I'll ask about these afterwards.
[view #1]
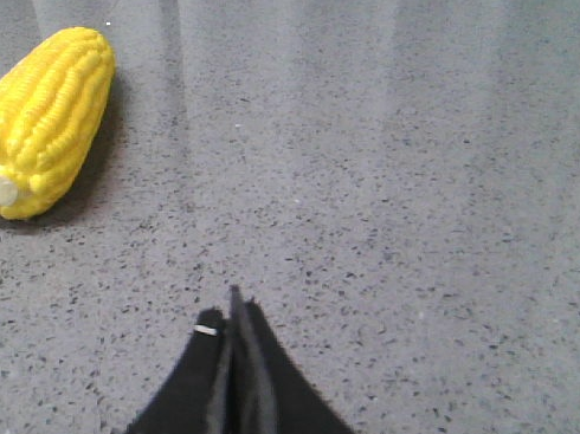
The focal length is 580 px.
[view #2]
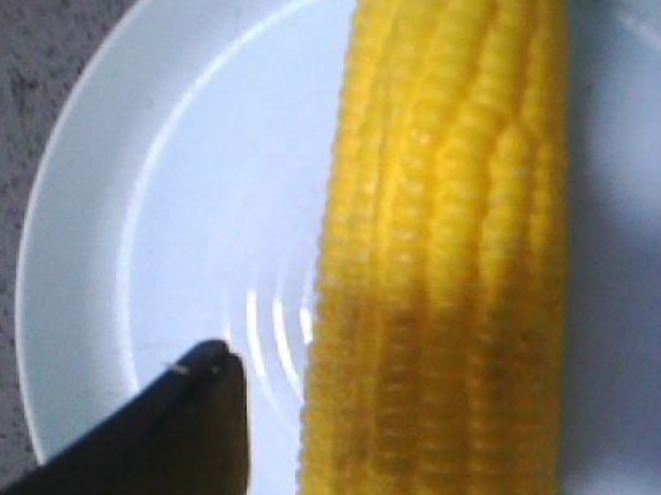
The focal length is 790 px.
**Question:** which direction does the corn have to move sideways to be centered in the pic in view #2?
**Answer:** Left

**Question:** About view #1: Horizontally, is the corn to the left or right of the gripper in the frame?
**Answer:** Left

